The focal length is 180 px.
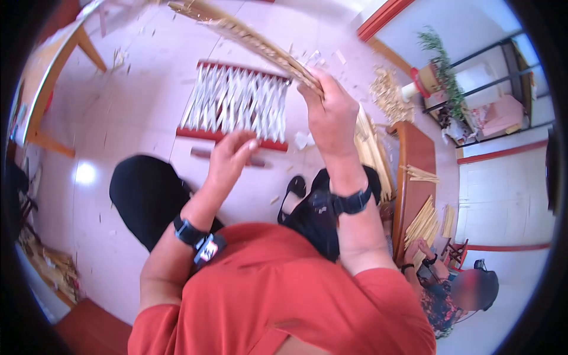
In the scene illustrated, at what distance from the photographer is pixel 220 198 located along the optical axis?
0.29 meters

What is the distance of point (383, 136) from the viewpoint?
1.07 metres

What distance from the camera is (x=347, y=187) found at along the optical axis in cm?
26.5

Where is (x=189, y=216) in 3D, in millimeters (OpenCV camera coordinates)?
(-157, 79, 269)

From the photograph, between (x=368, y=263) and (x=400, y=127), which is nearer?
(x=368, y=263)

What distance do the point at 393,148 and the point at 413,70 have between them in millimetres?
730

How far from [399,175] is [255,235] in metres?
0.92

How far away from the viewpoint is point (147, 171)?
1744 mm

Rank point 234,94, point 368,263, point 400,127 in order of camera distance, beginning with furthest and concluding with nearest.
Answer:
point 400,127, point 234,94, point 368,263

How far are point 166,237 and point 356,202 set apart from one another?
1.063 ft

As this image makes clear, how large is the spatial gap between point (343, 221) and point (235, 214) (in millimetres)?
598

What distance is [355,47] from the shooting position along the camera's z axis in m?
1.12

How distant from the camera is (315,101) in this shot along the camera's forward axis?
0.23 m

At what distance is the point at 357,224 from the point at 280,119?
370mm

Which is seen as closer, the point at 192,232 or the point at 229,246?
the point at 192,232

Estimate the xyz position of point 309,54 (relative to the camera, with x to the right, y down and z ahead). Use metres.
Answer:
(0.162, -0.699, 0.939)

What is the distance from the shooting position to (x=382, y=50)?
1158mm

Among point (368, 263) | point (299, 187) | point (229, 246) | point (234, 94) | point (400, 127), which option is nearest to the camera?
point (368, 263)

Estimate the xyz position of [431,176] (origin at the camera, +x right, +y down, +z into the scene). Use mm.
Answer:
(986, 43, 910)

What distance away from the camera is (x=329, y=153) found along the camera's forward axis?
0.25 m

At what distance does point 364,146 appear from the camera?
913mm

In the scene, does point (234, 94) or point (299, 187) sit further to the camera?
point (299, 187)

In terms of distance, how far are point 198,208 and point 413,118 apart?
1760 millimetres
